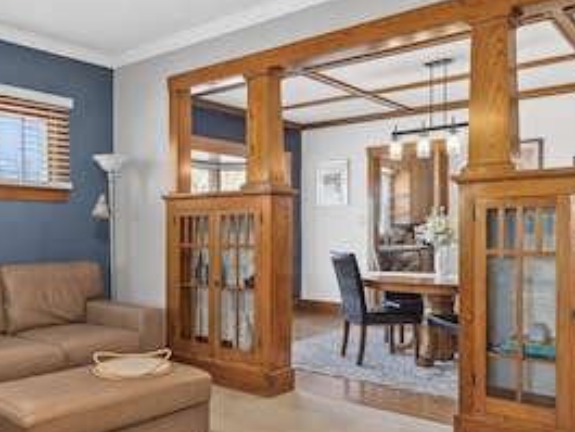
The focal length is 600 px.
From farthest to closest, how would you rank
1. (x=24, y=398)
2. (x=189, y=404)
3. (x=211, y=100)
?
(x=211, y=100) > (x=189, y=404) > (x=24, y=398)

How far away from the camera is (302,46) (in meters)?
4.18

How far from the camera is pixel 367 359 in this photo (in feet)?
17.9

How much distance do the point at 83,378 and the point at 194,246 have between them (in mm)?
2017

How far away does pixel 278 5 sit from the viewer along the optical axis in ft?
13.9

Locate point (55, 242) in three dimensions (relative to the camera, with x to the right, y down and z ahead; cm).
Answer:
(-194, 22, 466)

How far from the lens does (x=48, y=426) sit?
2.25 metres

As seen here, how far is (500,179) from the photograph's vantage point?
10.9 ft

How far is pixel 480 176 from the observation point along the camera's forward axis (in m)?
3.38

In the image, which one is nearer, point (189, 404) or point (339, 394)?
point (189, 404)

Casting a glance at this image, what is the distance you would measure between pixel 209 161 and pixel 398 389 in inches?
162

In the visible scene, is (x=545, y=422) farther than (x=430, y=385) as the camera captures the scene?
No

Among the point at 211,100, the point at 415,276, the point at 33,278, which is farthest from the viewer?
the point at 211,100

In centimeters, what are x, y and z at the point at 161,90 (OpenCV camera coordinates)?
(-109, -105, 493)

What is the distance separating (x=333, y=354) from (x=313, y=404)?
161cm

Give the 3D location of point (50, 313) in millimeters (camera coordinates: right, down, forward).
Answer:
(-1762, 727, 4145)

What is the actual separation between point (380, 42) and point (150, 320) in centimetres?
238

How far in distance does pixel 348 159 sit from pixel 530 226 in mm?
5239

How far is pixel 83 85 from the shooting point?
16.4 feet

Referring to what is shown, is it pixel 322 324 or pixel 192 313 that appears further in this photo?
pixel 322 324

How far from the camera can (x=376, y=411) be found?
3.91 metres

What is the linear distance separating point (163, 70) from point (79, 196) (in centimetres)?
129

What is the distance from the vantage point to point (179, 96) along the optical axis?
15.9 feet
